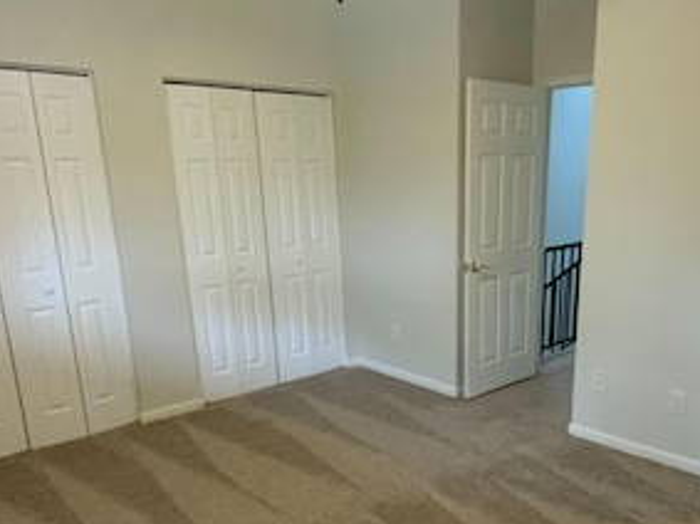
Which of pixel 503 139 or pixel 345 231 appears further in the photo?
pixel 345 231

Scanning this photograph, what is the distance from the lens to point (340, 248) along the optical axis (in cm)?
475

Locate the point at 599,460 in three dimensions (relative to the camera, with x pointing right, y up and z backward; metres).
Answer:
(1.30, -1.03, -3.01)

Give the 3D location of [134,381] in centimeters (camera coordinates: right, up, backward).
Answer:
(-125, -75, -393)

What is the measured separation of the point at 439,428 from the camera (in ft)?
11.6

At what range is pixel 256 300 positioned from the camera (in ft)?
14.4

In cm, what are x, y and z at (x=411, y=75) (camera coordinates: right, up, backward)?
(42, 110, -407)

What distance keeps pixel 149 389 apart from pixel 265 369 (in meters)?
0.79

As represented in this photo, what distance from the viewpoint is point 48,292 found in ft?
12.0

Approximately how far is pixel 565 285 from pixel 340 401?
242 cm

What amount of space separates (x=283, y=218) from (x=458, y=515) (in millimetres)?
2477

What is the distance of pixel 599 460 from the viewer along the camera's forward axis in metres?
3.01

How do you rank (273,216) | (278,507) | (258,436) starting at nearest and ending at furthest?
(278,507) → (258,436) → (273,216)

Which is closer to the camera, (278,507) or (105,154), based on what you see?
(278,507)

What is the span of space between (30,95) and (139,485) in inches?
80.0

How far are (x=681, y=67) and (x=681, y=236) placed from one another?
735 mm

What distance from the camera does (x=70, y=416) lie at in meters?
3.73

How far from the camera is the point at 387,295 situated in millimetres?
4461

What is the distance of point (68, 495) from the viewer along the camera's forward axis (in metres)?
3.06

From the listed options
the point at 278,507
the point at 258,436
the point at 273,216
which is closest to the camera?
the point at 278,507

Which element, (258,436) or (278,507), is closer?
(278,507)

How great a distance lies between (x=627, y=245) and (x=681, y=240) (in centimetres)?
27

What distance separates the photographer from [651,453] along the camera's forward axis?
2.99m
